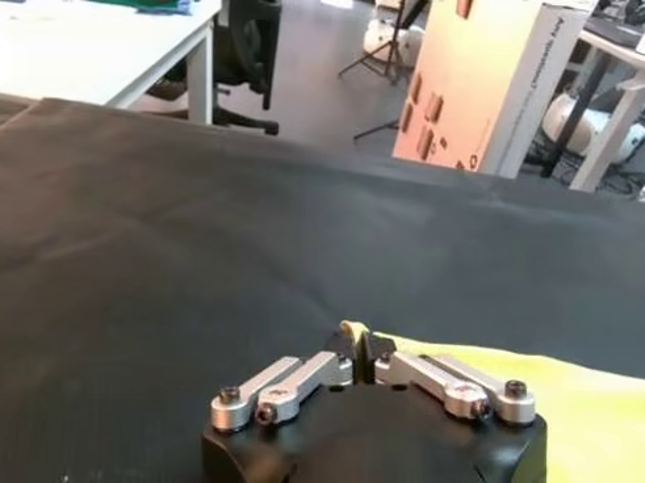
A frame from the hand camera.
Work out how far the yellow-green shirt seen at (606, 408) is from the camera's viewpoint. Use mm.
The camera is 216 mm from the yellow-green shirt seen at (606, 408).
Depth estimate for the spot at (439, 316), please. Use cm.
Somewhere near 25.1 cm.
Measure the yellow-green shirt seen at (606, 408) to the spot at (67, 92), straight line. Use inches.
Close to 19.0 in.
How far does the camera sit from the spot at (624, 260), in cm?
The camera is 32.7 cm from the spot at (624, 260).
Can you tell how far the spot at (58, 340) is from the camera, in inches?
The spot at (58, 340) sits about 8.0 in away.
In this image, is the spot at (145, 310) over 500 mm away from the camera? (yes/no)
no
